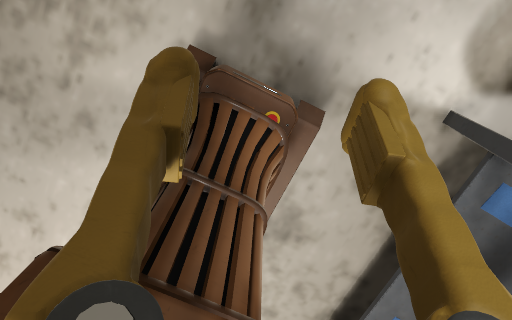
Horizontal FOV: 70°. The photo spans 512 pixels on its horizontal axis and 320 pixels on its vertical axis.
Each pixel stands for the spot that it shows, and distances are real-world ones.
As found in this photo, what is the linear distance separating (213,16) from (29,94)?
2.246ft

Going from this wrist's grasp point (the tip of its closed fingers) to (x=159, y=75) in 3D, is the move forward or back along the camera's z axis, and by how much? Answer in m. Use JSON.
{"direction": "back", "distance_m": 0.021}

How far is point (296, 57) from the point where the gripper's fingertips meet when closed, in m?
1.085

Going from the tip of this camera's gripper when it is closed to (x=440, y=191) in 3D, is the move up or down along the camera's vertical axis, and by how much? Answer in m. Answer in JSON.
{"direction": "down", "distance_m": 0.030}

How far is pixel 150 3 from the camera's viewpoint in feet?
3.695

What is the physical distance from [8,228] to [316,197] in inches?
47.55

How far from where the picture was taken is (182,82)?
4.43 inches

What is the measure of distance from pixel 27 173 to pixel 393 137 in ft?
5.005

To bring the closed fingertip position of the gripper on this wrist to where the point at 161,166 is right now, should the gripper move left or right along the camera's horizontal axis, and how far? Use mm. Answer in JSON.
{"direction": "left", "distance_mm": 32}

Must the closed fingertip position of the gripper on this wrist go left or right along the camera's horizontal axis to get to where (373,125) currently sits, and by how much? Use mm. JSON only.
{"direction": "right", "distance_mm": 30}

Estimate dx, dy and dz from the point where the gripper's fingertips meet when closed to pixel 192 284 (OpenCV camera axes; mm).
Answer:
(-88, 180, 332)

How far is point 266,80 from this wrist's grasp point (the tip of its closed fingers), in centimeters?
109.0

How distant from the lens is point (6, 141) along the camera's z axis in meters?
1.308

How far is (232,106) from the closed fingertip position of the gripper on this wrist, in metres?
0.889

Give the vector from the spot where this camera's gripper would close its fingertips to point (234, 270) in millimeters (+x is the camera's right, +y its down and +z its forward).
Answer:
(-38, 183, 402)

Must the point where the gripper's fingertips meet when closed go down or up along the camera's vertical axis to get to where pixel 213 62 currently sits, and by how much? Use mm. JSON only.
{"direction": "up", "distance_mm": 268}

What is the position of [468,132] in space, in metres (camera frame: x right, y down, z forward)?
(0.622, -0.081, 1.071)

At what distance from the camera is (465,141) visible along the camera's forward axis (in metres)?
1.246

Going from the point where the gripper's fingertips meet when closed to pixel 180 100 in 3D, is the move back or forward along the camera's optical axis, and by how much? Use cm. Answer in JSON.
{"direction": "back", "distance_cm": 2.9}

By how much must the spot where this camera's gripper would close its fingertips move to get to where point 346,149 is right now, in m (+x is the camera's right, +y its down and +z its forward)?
(0.027, 0.017, 0.004)
